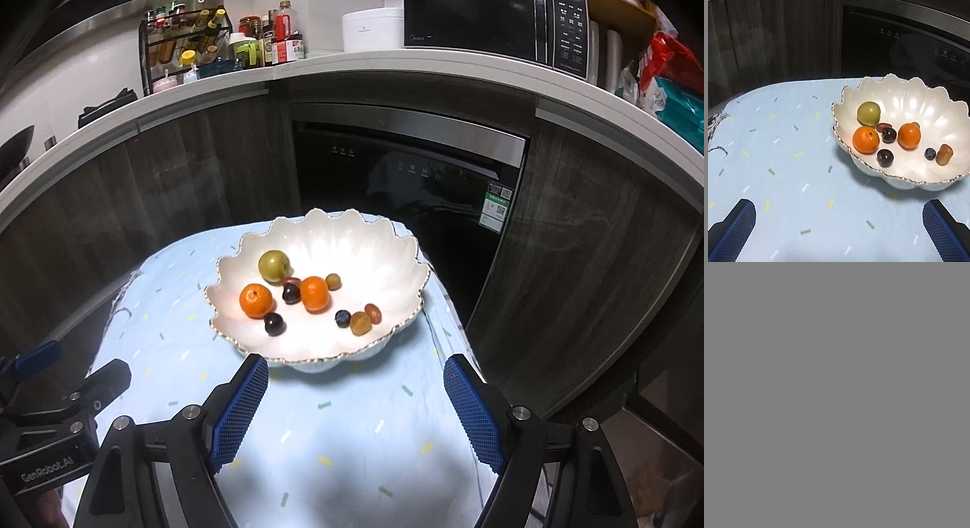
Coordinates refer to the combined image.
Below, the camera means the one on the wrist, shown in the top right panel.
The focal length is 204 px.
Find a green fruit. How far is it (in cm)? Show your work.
Location: (868, 113)
Endpoints: (856, 111), (880, 116)
Span in pixels = √((880 - 856)² + (116 - 111)²) = 25 px
Physical span ≈ 4.5 cm
Depth = focal length × physical span / span in pixels = 204 × 4.5 / 25 = 36.7 cm
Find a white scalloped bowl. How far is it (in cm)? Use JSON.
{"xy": [948, 116], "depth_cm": 38.7}
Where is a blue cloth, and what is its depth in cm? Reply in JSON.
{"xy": [788, 182], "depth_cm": 31.5}
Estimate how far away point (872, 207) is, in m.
0.29
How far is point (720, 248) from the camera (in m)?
0.07
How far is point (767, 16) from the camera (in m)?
0.49
